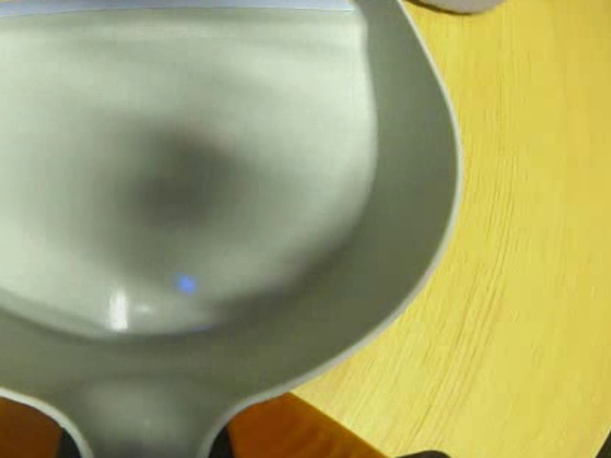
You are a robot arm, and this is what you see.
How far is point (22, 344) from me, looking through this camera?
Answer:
Roughly 0.125m from the viewpoint.
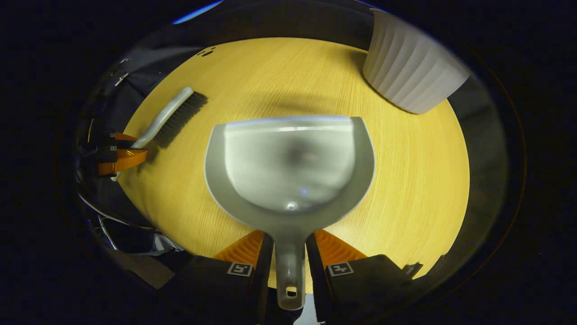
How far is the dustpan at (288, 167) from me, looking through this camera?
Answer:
Roughly 0.174m from the viewpoint.
